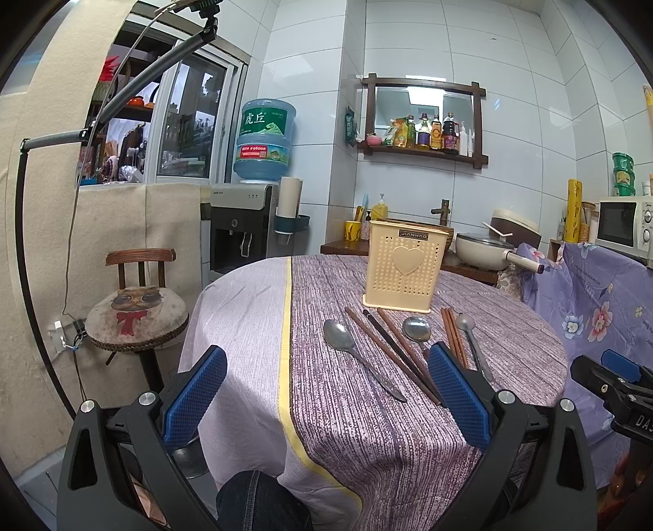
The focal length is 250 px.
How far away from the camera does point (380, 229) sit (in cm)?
41.3

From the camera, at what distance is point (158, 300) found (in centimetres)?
60.3

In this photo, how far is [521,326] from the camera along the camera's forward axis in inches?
15.55

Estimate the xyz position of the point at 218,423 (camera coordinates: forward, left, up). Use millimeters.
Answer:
(269, 146, -200)

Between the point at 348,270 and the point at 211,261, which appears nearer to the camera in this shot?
the point at 348,270

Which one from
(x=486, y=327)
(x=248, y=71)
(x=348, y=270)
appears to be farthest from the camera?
(x=248, y=71)

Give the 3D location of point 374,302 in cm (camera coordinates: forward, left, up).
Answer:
(45.5, -8.8, -5.3)

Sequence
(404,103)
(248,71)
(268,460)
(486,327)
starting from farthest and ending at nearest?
1. (404,103)
2. (248,71)
3. (486,327)
4. (268,460)

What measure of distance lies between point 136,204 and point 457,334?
1.033m

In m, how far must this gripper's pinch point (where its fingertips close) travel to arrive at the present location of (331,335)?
0.191

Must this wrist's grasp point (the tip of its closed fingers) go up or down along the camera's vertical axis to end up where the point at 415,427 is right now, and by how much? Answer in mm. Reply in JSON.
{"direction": "down", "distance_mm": 101}

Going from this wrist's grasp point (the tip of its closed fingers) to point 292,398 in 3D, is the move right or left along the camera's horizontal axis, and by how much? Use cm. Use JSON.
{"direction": "left", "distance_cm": 3.2}

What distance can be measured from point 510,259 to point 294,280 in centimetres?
83.1

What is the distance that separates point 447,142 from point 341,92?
0.609 metres

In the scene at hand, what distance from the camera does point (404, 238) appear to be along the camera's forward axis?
1.352ft

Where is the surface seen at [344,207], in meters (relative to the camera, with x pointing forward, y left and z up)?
(1.333, -0.094, 0.365)

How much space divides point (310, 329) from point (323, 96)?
115.4 cm

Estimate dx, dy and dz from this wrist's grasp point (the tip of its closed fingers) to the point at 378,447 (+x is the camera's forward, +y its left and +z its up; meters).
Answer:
(0.037, -0.042, -0.108)

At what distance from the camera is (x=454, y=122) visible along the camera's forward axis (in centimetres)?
105.5

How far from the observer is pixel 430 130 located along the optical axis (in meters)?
1.141

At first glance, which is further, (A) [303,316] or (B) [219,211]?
(B) [219,211]

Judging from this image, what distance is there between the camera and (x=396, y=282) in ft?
1.436

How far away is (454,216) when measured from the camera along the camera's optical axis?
1273 millimetres

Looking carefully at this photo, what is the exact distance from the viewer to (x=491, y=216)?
1.190 m

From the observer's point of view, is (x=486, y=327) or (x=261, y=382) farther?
(x=486, y=327)

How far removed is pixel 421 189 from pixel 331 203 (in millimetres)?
562

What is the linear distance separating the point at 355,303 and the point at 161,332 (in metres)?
0.447
